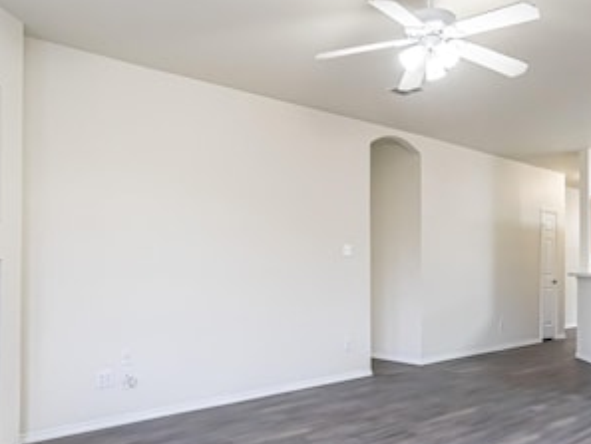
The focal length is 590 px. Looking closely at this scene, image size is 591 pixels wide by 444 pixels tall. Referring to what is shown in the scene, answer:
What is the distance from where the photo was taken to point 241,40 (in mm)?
3999

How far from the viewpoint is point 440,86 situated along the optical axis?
4.76 meters

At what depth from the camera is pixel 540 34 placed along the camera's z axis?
356cm

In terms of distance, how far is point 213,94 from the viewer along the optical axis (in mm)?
5015

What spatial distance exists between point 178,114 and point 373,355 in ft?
12.9

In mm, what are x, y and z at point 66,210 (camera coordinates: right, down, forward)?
(-1533, -70, 4281)

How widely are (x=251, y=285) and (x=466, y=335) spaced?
333cm

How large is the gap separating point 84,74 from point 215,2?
138 cm

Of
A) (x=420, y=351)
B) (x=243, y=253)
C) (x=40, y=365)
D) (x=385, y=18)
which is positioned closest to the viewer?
(x=385, y=18)

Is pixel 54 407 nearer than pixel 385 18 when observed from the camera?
No

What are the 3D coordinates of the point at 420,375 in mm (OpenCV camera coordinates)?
(1336, 1623, 5988)

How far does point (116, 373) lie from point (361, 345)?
2.53 metres

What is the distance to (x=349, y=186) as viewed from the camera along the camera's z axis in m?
5.99

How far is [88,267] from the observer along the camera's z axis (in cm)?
435

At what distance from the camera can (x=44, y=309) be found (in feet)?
13.7

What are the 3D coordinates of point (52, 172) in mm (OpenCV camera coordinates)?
(-1600, -323, 4238)

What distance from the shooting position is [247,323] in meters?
5.13

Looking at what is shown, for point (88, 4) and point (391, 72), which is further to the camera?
point (391, 72)

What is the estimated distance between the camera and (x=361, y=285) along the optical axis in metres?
6.05

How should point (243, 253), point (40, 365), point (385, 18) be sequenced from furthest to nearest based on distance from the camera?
point (243, 253)
point (40, 365)
point (385, 18)

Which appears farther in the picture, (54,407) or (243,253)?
(243,253)

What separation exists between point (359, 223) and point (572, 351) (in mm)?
3672

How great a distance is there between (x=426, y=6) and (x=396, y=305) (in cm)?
432
